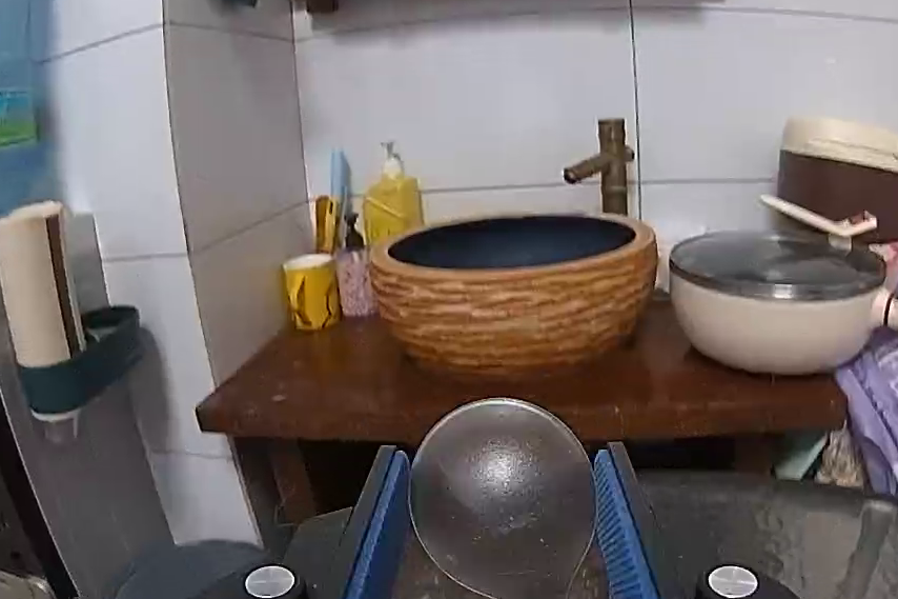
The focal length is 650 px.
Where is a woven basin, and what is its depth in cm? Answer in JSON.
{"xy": [514, 293], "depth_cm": 69.4}
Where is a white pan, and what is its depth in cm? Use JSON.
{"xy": [780, 303], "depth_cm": 65.4}
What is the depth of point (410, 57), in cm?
104.5
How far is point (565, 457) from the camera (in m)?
0.125
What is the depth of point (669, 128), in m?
1.040
